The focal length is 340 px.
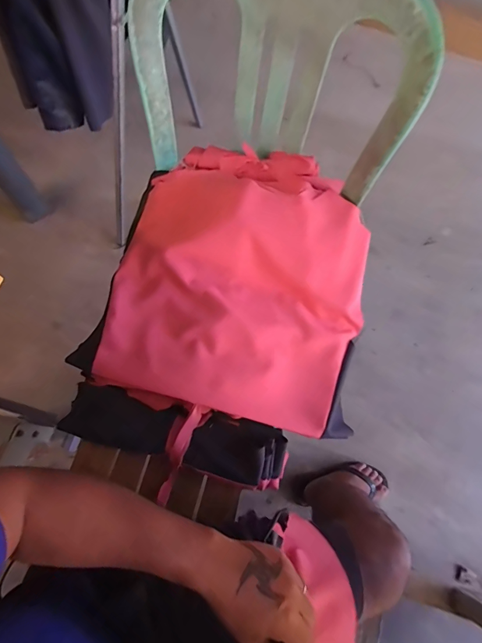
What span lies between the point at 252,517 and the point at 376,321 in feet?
2.883

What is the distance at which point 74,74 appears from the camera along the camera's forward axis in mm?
1012

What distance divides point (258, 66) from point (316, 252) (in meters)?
0.304

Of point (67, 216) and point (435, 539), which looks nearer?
point (435, 539)

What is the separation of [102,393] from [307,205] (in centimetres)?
47.2

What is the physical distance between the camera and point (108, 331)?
552 millimetres

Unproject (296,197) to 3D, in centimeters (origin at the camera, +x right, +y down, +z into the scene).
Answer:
(9.0, -20.2, 55.1)

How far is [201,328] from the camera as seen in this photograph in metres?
0.546

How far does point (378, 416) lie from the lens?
3.355ft

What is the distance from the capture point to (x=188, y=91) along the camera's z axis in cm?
126.9

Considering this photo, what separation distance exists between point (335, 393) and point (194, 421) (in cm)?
23.2

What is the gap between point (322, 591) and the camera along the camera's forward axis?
16.20 inches

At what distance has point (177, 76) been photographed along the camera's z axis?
4.076ft

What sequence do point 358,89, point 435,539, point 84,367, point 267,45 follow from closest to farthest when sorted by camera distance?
point 267,45 → point 84,367 → point 435,539 → point 358,89

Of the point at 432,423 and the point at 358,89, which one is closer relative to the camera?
the point at 432,423

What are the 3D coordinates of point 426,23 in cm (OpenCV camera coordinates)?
(22.7, -36.4, 41.4)

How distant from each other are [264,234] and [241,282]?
0.282ft

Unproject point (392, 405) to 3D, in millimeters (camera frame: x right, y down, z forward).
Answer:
(462, 255, 1032)

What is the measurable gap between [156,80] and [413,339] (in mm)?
990

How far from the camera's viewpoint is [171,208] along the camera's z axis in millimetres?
582

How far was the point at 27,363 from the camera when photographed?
90.3 centimetres

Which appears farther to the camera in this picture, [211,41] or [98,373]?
[211,41]

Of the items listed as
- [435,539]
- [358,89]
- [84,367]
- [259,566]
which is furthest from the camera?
[358,89]
